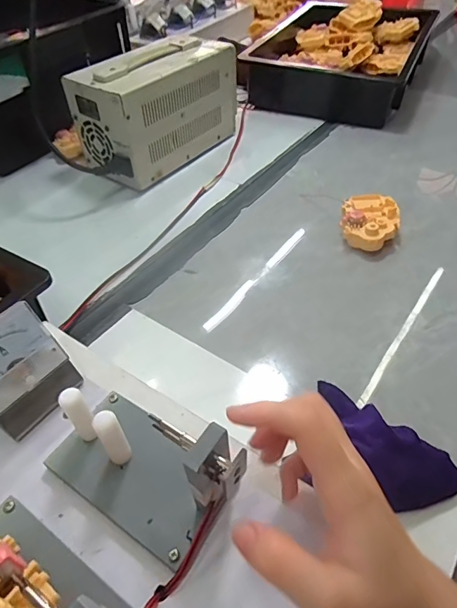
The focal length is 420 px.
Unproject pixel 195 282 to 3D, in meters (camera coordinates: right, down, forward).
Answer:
(-0.041, -0.027, 0.526)

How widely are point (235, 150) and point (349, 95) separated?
235mm

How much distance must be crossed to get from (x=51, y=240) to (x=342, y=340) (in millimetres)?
426

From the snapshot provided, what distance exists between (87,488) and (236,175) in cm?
54.3

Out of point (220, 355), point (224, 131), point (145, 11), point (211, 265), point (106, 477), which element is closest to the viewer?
point (106, 477)

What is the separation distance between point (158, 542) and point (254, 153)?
637 millimetres

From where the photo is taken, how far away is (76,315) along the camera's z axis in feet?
1.613

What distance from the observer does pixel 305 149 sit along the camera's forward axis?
0.736 meters

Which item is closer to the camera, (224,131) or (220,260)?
(220,260)

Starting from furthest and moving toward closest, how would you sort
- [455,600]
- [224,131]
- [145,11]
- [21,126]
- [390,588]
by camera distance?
[145,11] > [224,131] > [21,126] > [455,600] > [390,588]

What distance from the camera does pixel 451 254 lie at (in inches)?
20.46

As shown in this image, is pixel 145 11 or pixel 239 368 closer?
pixel 239 368

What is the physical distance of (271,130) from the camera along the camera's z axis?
0.781 metres

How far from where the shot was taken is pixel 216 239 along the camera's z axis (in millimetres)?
581

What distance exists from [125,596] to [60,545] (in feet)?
0.174

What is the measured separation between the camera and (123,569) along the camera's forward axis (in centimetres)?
25.5

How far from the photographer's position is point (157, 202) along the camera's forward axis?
2.113 feet

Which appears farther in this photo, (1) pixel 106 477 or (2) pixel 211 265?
(2) pixel 211 265

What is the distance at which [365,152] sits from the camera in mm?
736

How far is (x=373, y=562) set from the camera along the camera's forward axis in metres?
0.193

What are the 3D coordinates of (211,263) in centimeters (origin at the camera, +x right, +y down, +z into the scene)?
(-2.3, -5.3, 54.8)

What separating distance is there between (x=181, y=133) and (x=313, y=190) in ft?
0.767

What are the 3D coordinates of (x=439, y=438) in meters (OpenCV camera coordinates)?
(0.190, 0.121, 0.378)
